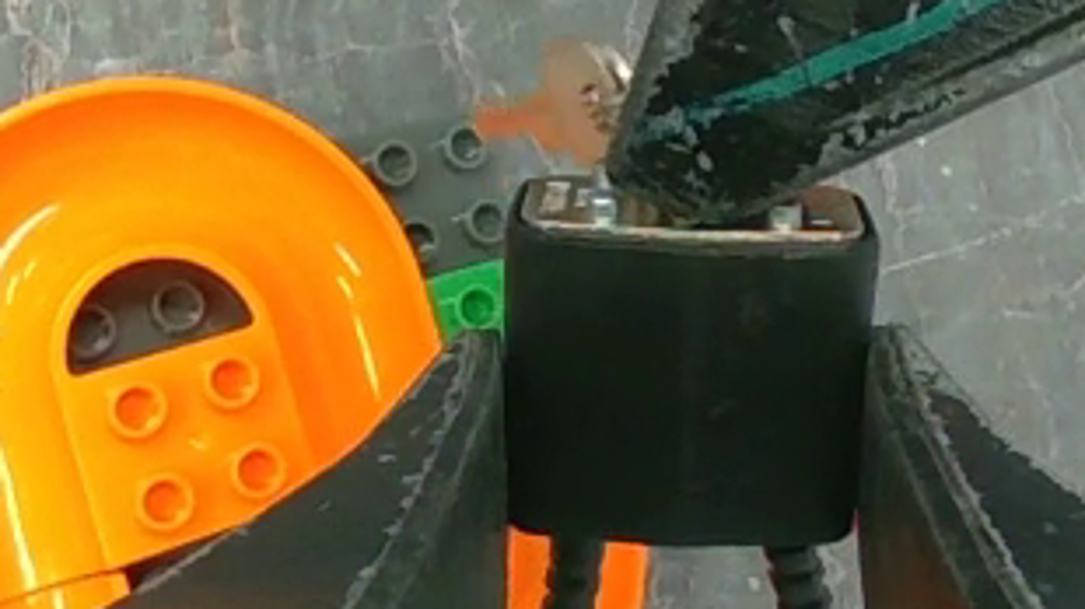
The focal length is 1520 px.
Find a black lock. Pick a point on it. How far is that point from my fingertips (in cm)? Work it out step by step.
Where the fingertips would meet: at (690, 354), depth ≈ 15.0 cm
Black lock: at (687, 334), depth ≈ 13.4 cm
Ahead = object depth - fingertip depth = 13.4 - 15.0 = -1.6 cm
Right of the fingertips ≈ 0.0 cm
Down from the fingertips ≈ -0.3 cm
Total distance = √(ahead² + right² + down²) = √((-1.6)² + 0.0² + (-0.3)²) = 1.6 cm
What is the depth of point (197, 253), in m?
0.26
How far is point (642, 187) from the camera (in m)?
0.14
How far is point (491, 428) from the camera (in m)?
0.12
